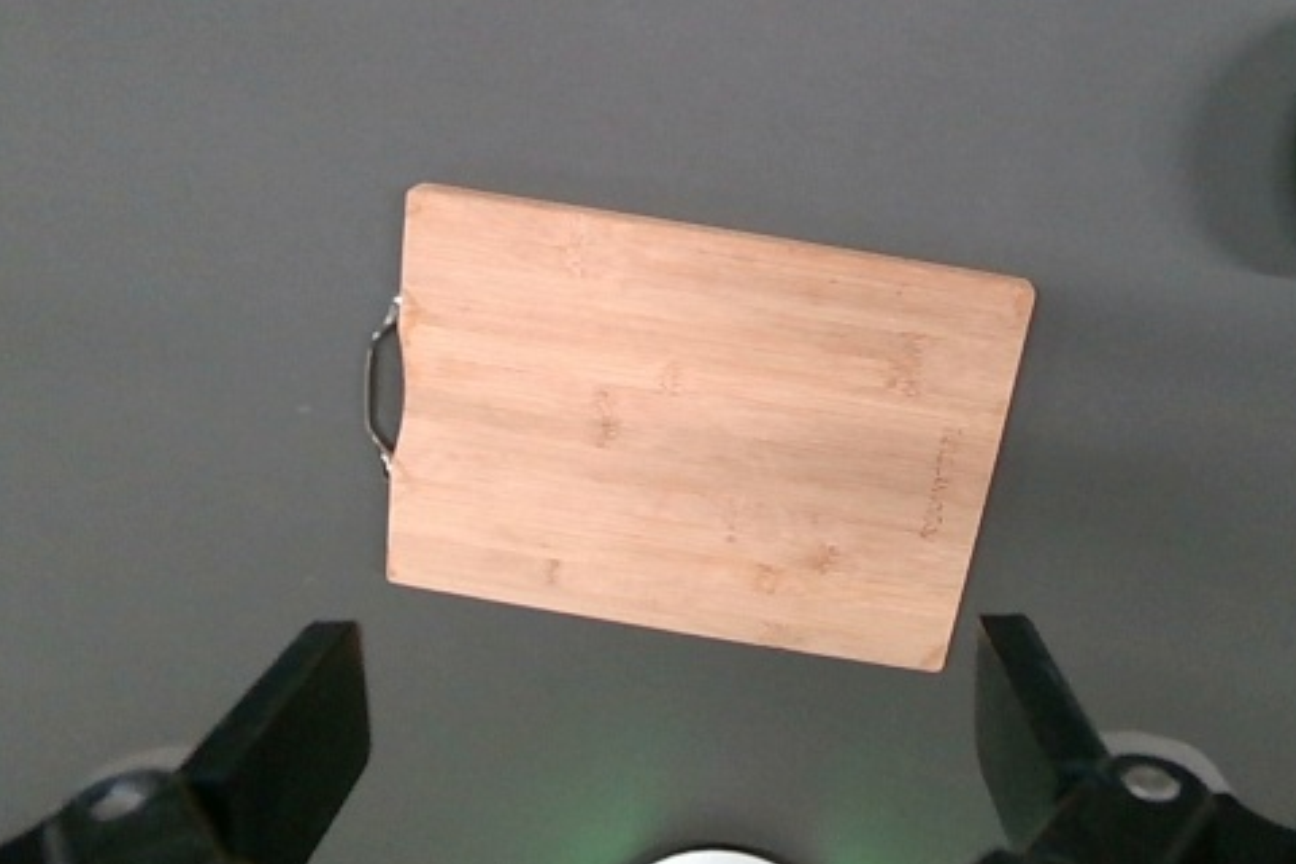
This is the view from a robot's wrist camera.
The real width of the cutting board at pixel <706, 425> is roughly 32.5 centimetres.
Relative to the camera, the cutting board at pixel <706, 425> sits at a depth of 57.0 centimetres.
